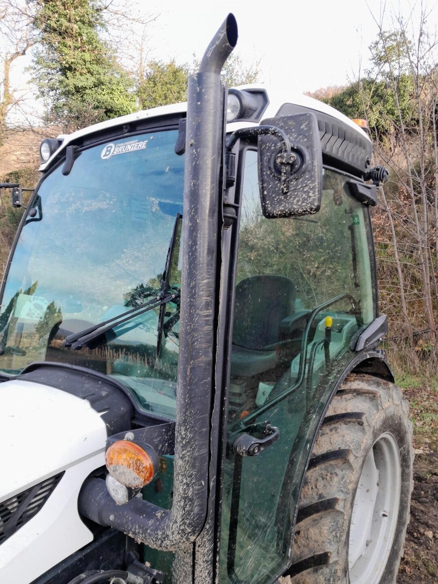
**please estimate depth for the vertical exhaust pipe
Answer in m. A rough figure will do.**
1.6 metres

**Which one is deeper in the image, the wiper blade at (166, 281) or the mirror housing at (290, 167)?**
the wiper blade

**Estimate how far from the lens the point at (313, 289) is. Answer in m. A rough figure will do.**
2.3 metres

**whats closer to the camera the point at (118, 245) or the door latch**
the door latch

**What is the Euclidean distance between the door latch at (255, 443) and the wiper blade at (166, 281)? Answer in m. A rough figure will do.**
0.6 metres

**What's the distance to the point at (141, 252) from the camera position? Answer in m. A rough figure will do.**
2.1 metres

